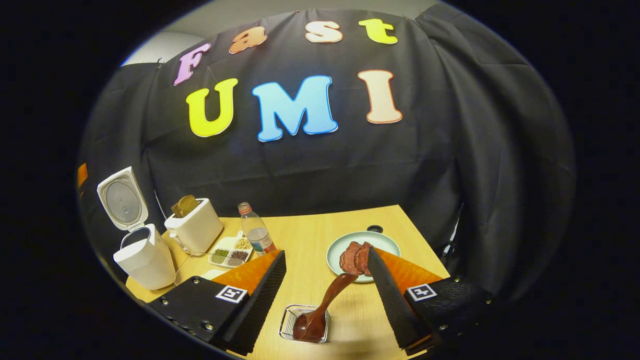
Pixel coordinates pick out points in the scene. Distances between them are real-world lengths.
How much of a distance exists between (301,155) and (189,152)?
0.64m

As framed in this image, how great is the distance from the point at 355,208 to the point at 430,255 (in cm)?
46.1

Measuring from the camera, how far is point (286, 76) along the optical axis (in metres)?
0.63

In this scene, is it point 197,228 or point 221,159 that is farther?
point 221,159

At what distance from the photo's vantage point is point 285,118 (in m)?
0.69

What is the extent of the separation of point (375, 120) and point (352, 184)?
1.115ft

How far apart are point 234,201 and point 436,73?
1323 millimetres

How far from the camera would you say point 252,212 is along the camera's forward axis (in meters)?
0.40

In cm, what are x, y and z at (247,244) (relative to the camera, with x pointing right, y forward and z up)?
(-26.4, 52.8, -26.1)

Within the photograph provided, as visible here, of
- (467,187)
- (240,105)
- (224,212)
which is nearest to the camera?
(467,187)

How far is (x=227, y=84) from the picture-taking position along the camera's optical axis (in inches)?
24.31

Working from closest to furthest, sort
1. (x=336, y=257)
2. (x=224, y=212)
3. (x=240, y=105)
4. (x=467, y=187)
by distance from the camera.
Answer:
(x=336, y=257) → (x=467, y=187) → (x=240, y=105) → (x=224, y=212)

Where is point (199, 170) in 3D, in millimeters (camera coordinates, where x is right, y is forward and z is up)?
(-650, 741, 57)

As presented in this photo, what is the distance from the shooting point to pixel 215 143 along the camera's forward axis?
2.322 feet

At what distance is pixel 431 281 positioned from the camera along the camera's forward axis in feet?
0.23

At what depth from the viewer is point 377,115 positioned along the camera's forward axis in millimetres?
665

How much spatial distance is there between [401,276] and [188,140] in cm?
103.5

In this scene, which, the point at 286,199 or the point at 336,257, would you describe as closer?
the point at 336,257

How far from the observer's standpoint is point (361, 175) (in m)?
0.74

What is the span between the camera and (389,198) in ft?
2.50

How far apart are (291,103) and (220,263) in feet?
2.50

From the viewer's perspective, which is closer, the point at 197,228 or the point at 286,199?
the point at 197,228

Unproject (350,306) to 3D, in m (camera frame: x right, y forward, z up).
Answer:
(0.062, 0.268, -0.319)
